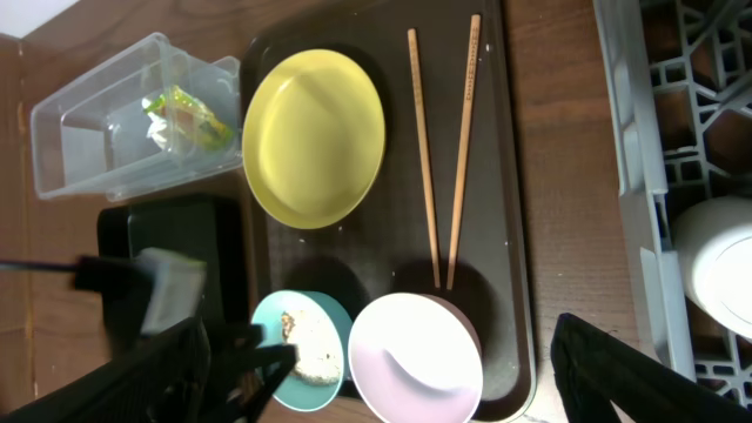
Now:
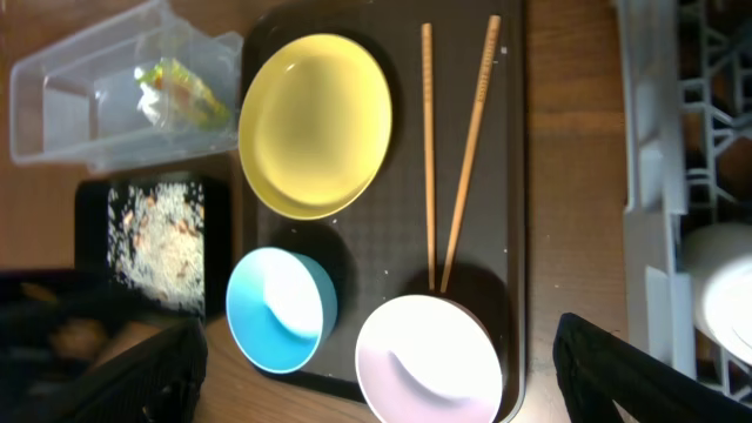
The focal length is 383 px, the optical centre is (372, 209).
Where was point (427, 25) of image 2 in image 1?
[411, 30]
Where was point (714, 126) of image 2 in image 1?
[699, 102]
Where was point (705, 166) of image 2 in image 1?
[695, 143]
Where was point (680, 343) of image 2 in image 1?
[673, 320]
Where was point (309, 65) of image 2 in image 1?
[303, 80]
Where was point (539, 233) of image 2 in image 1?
[538, 223]
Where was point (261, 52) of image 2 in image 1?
[258, 72]
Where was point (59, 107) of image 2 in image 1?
[76, 142]
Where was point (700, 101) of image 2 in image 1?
[684, 79]
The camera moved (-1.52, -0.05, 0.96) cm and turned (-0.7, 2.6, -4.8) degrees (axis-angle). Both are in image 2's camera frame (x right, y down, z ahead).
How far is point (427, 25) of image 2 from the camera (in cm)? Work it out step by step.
Match in image 1: (411, 30)
Lens distortion: small
Corrected for the turn = (411, 30) rotated by (0.7, -2.6, 4.8) degrees = (409, 28)
Parallax in x = 409 - 427 = -18 px
Pixels from centre = 409 - 372 = 37 px
Depth = (focal length · move right - pixels from centre · move ahead) / parallax = (383 · (-1.52) - 37 · 0.96) / (-18) = (-582.16 - 35.52) / (-18) = -617.68 / (-18) = 34.3 cm
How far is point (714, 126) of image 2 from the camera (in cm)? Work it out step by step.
Match in image 1: (699, 102)
Lens distortion: small
Corrected for the turn = (699, 102) rotated by (0.7, -2.6, 4.8) degrees = (679, 127)
Parallax in x = 679 - 714 = -35 px
Pixels from centre = 679 - 372 = 307 px
Depth = (focal length · move right - pixels from centre · move ahead) / parallax = (383 · (-1.52) - 307 · 0.96) / (-35) = (-582.16 - 294.72) / (-35) = -876.88 / (-35) = 25.1 cm
